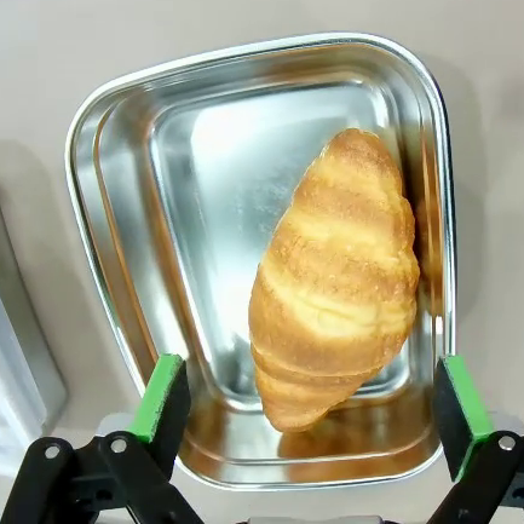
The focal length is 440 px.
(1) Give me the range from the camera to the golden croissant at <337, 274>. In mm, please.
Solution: Close to 154mm.
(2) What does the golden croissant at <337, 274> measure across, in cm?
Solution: It measures about 6.3cm.
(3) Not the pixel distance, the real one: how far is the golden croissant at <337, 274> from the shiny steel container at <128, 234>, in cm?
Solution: The distance is about 8.4cm.
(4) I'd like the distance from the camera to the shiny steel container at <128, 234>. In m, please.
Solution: It's roughly 0.165m from the lens.
